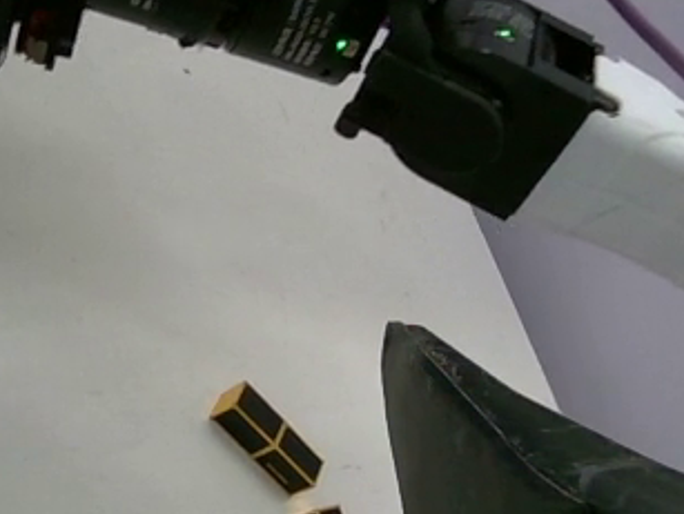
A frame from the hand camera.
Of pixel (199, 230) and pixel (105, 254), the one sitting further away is pixel (199, 230).
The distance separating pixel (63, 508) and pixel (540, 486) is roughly 38.8 centimetres.
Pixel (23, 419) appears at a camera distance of 42.8 centimetres.
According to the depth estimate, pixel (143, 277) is 54.0 centimetres from the camera.
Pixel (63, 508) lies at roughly 42.2 centimetres from the camera.
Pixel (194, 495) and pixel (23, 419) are 11.3 centimetres apart.
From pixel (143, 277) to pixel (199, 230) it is 7.6 centimetres.
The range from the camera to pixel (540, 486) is 8.3 centimetres.
